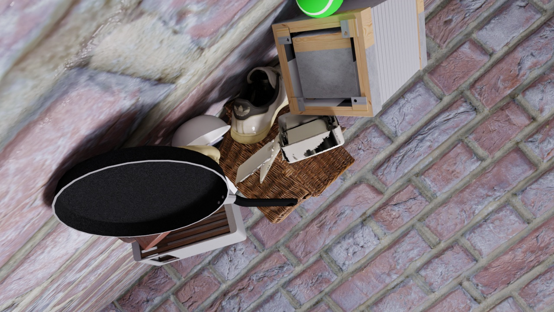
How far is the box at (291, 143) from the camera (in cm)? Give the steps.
Edge pixels: (235, 181), (343, 132)
True span ≈ 19.3 cm
Span in the image = sqrt((343 - 235)^2 + (181 - 132)^2) = 119 px
Focal length ≈ 400 px
Depth = focal length * true span / span in the image = 400 * 19.3 / 119 = 64.9 cm
